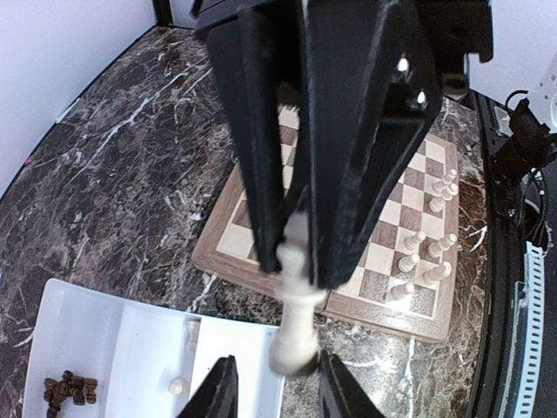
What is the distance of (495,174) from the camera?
1.264 ft

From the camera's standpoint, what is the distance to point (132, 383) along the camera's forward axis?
24.8 centimetres

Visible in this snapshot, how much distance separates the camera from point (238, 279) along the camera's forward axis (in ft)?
0.94

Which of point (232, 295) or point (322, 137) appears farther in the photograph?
point (232, 295)

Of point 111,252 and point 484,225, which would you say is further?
point 484,225

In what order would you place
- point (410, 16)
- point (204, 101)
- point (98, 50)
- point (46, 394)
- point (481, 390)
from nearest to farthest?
point (410, 16) < point (46, 394) < point (481, 390) < point (204, 101) < point (98, 50)

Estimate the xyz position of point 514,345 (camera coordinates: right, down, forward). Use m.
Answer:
(0.314, 0.174, 0.268)

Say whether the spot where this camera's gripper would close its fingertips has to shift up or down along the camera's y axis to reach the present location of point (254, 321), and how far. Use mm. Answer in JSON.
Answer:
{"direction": "down", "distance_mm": 60}

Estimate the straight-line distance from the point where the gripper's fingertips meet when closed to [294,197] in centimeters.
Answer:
5.8

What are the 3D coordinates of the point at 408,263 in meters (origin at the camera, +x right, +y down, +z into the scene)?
(0.140, 0.054, 0.280)

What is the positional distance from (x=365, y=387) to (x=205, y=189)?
0.29 m

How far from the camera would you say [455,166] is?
0.37m

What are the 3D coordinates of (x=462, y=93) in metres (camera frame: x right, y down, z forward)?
(0.070, -0.042, 0.088)

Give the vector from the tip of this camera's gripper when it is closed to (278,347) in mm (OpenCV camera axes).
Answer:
(0, -10, -3)

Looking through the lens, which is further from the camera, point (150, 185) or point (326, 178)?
point (150, 185)

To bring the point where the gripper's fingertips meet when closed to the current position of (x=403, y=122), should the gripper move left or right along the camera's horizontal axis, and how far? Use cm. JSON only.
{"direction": "right", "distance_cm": 4.2}

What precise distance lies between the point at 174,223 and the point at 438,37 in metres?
0.32

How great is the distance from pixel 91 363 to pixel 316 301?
0.979 ft

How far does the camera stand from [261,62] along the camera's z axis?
0.236 feet

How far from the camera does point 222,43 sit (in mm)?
78

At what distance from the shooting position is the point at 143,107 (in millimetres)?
426

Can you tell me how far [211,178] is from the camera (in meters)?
0.37

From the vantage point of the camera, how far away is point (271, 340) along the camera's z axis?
0.28 metres

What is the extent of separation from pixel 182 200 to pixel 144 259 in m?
0.09

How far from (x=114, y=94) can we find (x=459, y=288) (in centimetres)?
60.0

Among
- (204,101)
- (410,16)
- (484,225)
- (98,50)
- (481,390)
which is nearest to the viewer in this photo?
(410,16)

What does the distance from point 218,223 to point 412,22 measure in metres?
0.28
